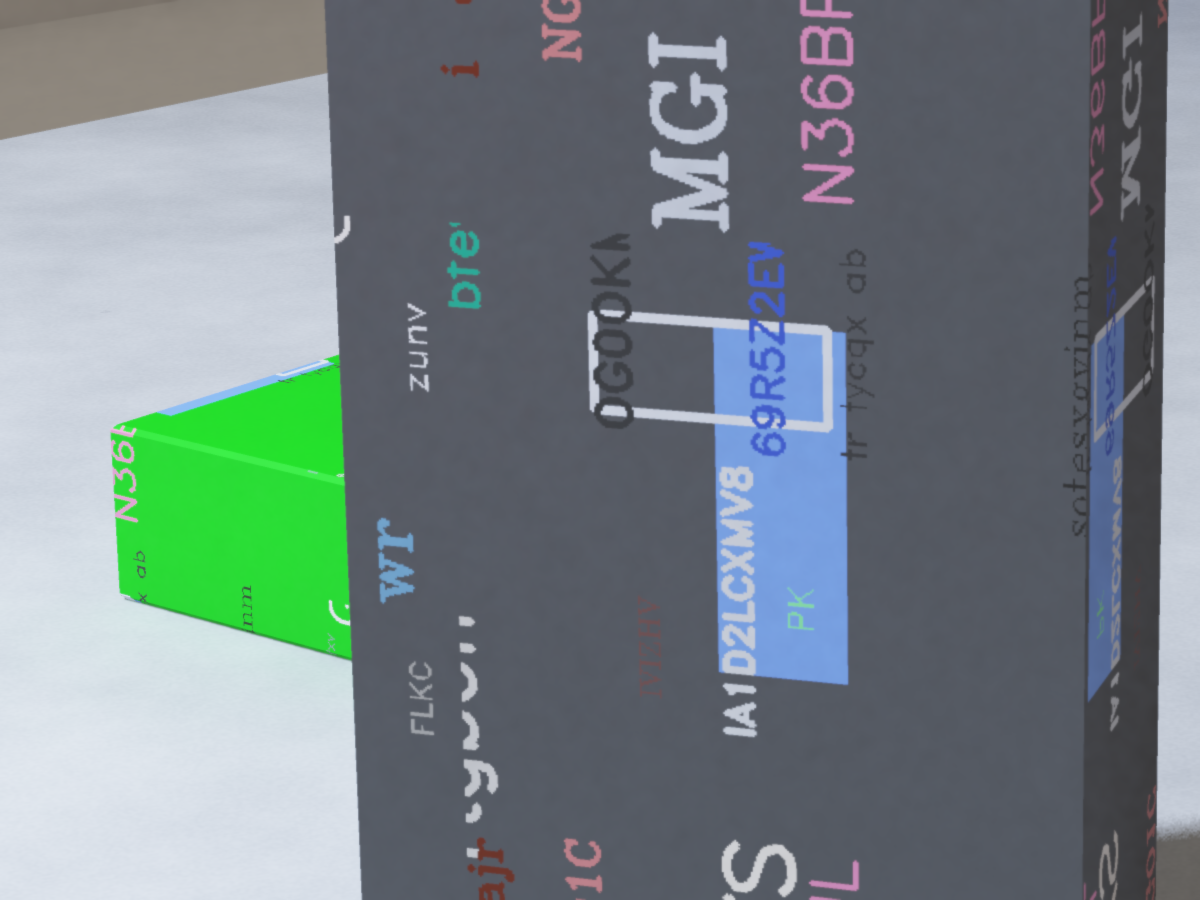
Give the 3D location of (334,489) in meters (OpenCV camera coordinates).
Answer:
(-0.039, 0.006, 0.650)

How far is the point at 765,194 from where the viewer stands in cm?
48.1

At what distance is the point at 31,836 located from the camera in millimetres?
593

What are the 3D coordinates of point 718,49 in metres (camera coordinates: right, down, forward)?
(0.013, -0.043, 0.478)

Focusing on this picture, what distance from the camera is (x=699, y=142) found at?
0.482 meters

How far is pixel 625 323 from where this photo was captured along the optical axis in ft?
1.609

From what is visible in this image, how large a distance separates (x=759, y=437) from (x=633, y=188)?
3.1cm

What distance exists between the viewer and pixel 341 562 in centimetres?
65.3

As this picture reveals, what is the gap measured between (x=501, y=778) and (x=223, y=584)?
0.166 metres

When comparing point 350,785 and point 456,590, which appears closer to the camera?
point 456,590

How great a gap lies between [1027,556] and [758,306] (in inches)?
1.58

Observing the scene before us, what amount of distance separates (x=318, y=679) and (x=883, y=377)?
18.8 centimetres

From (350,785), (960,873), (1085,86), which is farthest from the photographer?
(350,785)

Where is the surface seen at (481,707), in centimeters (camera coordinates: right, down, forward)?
(-1.4, 3.0, 51.0)

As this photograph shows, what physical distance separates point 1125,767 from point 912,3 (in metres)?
0.096

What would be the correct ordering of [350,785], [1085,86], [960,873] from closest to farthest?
1. [1085,86]
2. [960,873]
3. [350,785]

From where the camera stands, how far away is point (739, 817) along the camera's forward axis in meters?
0.503

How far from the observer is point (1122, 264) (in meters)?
0.486

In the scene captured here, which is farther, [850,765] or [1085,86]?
[850,765]

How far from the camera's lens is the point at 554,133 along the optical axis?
0.487 meters

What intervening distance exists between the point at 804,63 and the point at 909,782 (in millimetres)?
82

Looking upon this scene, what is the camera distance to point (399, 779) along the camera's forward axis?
51.7 centimetres

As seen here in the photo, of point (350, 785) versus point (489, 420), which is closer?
point (489, 420)
